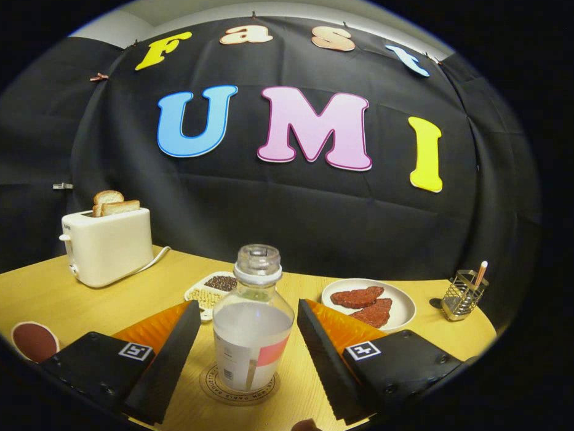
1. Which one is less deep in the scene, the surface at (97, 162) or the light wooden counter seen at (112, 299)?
the light wooden counter seen at (112, 299)
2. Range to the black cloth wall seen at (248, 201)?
about 0.593 meters
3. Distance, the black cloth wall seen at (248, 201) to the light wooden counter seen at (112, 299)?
about 0.470 meters
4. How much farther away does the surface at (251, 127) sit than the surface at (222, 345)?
about 0.452 meters
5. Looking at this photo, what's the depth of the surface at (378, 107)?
about 0.543 meters
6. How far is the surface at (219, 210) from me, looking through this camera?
about 0.599 meters
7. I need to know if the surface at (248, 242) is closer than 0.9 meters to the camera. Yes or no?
yes
